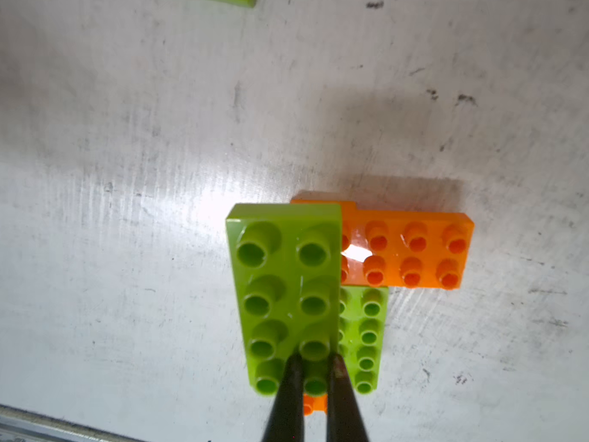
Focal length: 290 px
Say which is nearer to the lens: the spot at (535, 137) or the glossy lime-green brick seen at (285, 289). The glossy lime-green brick seen at (285, 289)
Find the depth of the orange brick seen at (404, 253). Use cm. 12.7 cm
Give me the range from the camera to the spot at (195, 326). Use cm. 17.7 cm
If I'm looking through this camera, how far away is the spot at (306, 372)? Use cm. 9.4 cm
